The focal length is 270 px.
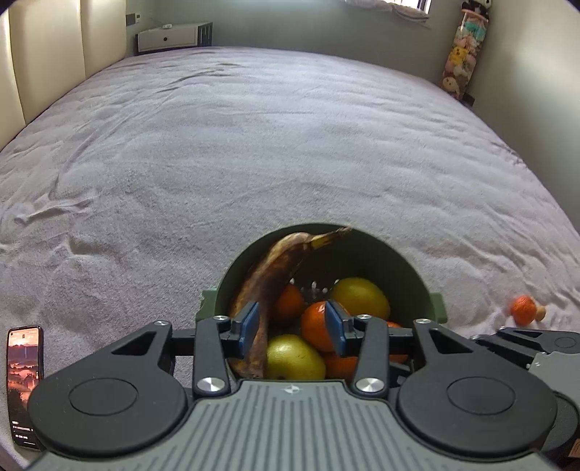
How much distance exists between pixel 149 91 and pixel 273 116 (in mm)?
473

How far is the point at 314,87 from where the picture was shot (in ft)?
2.605

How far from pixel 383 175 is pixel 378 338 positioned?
455 mm

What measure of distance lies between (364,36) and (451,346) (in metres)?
2.396

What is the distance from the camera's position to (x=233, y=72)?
0.854m

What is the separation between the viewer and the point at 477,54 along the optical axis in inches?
60.35

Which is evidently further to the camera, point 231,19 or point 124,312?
point 231,19

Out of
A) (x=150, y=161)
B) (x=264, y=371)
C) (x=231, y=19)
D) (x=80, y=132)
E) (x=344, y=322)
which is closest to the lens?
(x=344, y=322)

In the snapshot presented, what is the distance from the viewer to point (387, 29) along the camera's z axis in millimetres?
1607

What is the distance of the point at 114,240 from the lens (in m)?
0.316

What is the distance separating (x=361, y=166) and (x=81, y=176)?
1.810 feet

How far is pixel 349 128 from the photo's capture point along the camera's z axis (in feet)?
1.998

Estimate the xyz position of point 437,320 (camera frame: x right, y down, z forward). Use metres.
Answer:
(0.135, 0.072, 0.217)

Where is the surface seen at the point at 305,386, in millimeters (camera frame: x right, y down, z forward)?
(4, 37, 62)

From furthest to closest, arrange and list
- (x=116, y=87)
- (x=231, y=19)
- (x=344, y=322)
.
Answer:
1. (x=231, y=19)
2. (x=116, y=87)
3. (x=344, y=322)

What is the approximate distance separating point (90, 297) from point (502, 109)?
2556mm

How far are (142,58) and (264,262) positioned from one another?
1.528m

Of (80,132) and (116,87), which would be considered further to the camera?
(116,87)

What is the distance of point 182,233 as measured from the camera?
1.117ft

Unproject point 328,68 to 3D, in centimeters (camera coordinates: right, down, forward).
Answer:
(16.6, -77.5, 101.8)

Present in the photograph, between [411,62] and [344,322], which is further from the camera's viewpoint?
[411,62]

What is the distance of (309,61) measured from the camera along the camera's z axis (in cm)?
108.4

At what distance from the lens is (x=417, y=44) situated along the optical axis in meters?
1.685
